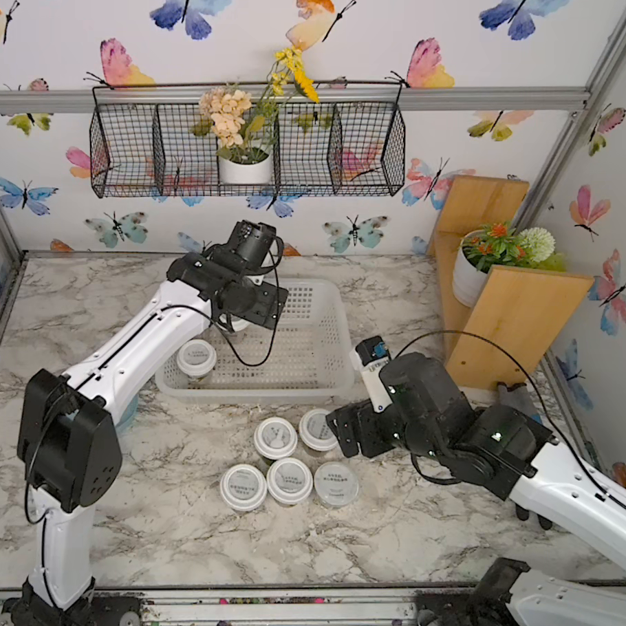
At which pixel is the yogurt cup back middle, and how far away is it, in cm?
(274, 437), 87.1 cm
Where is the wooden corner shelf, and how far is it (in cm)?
(516, 320), 85.8 cm
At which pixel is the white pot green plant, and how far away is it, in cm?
(479, 250), 94.3 cm
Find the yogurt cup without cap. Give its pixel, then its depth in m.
(336, 483), 0.838 m
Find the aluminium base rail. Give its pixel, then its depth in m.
(139, 625), 0.747 m
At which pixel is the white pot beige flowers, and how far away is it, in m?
(241, 123), 0.841 m
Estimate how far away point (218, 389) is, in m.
1.00
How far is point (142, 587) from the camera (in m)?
0.79
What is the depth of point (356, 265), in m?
1.22
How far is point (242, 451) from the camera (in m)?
0.92
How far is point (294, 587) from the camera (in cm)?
79.9
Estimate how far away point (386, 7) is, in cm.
85.4
